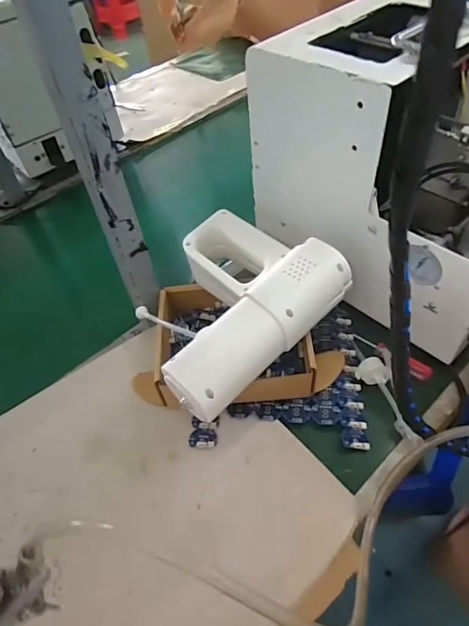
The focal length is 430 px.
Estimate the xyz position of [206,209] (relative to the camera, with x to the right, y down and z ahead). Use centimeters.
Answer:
(-8.5, -32.1, 132.7)

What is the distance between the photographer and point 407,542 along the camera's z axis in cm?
102.5

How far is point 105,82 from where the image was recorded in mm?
829

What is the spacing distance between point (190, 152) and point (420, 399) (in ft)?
3.35

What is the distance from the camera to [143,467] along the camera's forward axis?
427 millimetres

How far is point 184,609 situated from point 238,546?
64mm

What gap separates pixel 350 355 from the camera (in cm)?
48.9

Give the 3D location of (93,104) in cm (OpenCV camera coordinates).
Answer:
(-11.7, -17.3, 35.6)

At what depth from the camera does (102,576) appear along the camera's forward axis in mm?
377

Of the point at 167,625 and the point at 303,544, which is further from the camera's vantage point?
the point at 303,544

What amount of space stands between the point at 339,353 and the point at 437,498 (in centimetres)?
84.1

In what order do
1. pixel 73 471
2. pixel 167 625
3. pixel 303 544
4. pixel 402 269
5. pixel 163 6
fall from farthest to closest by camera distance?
1. pixel 163 6
2. pixel 73 471
3. pixel 303 544
4. pixel 167 625
5. pixel 402 269

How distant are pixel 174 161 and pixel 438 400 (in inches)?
39.50

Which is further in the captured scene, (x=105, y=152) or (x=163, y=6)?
(x=163, y=6)

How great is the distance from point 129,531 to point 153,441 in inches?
4.73

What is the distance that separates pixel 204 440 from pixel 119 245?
0.728ft

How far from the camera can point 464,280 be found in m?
0.39

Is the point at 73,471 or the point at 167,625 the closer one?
the point at 167,625

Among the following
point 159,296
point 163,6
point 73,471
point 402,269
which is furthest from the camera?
point 163,6

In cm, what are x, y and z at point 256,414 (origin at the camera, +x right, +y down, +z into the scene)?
(2.4, 10.9, 46.1)

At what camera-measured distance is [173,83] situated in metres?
1.10

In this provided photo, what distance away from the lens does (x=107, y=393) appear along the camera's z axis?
0.51 metres

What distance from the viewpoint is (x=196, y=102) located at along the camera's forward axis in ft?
3.60
